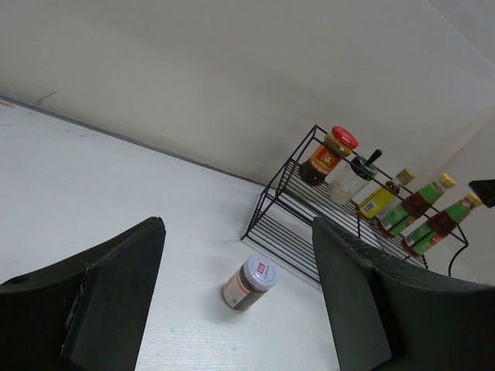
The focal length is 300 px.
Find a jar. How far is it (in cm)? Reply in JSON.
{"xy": [257, 276], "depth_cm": 48.6}
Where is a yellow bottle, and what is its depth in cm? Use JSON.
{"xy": [373, 204], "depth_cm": 69.0}
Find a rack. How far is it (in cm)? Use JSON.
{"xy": [282, 233], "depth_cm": 74.8}
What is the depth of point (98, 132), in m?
0.672
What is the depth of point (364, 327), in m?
0.083
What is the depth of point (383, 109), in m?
0.793
